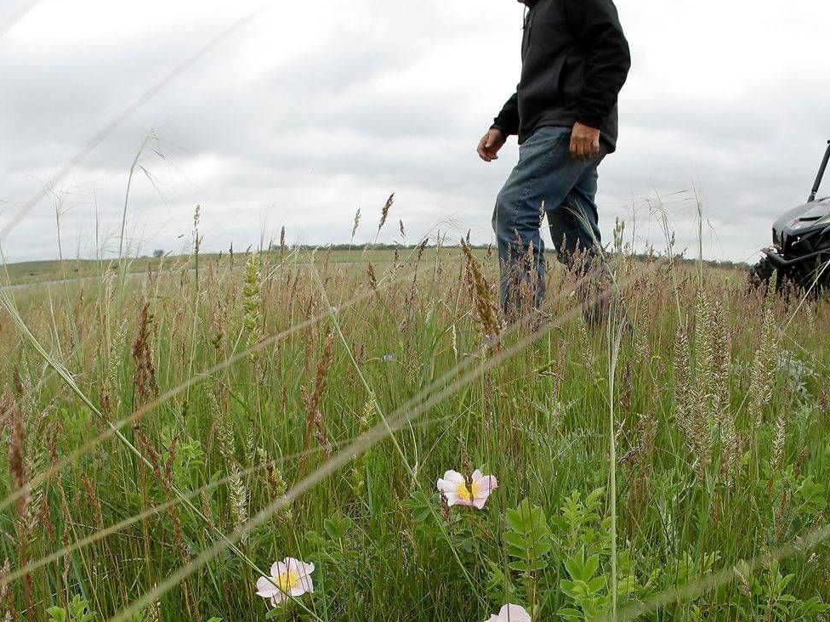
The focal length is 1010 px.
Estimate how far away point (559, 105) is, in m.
4.429
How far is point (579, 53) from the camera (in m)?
4.426
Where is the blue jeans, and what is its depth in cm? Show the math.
Position in the image: (563, 215)
Edge pixels: (537, 305), (551, 127)
Size in pixels = sqrt((551 - 537)^2 + (305 - 127)^2) = 179 px
Real size ≈ 77.8 cm
Distance = focal length * real size / size in pixels = 1010 * 77.8 / 179 = 439.0 cm
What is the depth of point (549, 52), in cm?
444.1
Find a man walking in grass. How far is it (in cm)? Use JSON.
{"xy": [554, 121], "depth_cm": 439.9}
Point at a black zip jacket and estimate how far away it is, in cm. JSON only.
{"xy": [568, 59], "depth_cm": 442.0}
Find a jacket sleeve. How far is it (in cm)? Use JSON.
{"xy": [596, 48], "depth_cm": 432.3}
